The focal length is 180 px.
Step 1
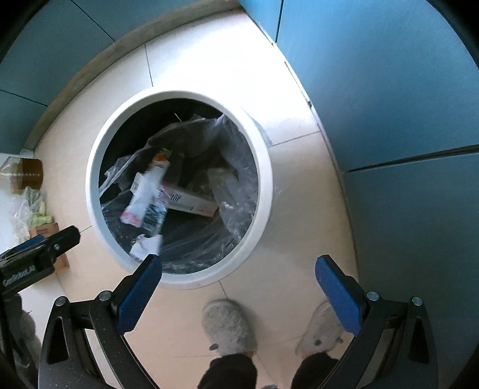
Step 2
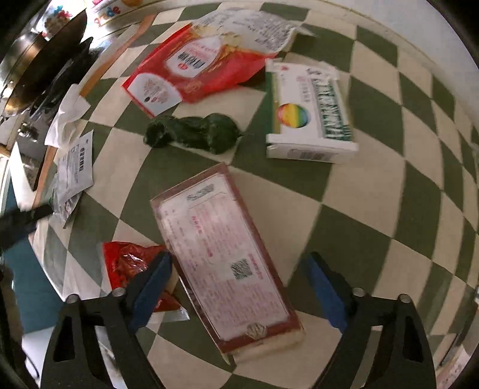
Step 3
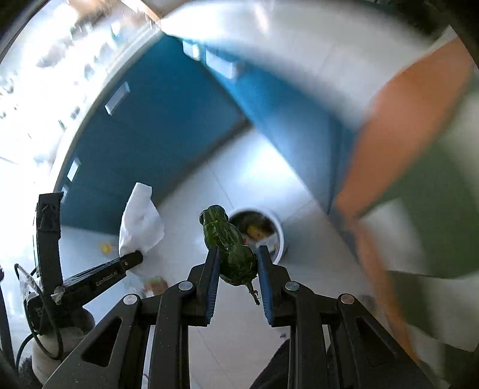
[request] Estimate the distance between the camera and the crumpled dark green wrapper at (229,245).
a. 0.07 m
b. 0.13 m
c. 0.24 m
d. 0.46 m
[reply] b
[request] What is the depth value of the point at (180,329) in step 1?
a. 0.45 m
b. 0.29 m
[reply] a
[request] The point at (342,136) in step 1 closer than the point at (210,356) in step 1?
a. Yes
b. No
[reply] a
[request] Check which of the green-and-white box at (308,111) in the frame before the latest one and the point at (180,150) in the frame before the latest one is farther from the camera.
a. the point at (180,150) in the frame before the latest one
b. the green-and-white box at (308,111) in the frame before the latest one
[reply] a
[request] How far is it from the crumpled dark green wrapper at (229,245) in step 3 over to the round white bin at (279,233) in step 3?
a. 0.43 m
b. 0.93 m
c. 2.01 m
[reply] a
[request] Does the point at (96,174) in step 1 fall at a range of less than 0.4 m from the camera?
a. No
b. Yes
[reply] b
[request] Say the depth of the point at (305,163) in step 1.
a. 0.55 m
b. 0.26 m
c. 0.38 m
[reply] c
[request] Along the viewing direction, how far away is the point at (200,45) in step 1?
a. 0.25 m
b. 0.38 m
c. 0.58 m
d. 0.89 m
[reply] b
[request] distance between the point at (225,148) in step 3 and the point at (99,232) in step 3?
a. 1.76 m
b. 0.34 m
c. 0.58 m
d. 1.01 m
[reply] d
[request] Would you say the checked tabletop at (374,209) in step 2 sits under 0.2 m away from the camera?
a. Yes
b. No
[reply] a
